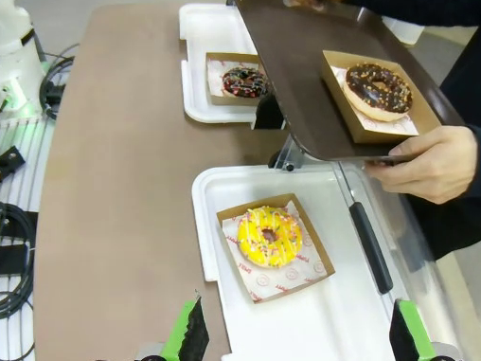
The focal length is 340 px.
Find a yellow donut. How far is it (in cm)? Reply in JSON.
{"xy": [268, 231], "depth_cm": 48.7}
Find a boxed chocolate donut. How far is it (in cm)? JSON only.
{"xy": [369, 130], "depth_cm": 36.7}
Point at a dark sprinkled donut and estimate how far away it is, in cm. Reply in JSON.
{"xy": [380, 87], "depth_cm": 40.0}
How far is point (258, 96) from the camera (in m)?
0.625
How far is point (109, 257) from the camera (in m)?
0.432
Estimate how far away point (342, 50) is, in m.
0.493
